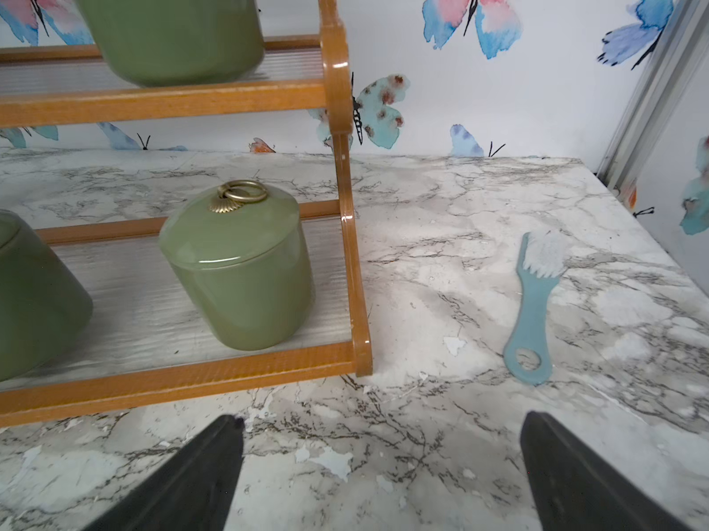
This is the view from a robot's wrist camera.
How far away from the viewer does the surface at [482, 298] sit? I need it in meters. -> 0.244 m from the camera.
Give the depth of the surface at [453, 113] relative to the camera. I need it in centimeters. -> That's 40.7 cm.
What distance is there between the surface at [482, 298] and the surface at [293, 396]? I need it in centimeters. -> It comes to 16.4 cm.
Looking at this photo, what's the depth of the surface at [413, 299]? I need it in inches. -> 9.8 in or so.
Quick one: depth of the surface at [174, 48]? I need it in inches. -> Roughly 5.2 in from the viewpoint.
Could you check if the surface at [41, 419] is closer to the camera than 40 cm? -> Yes
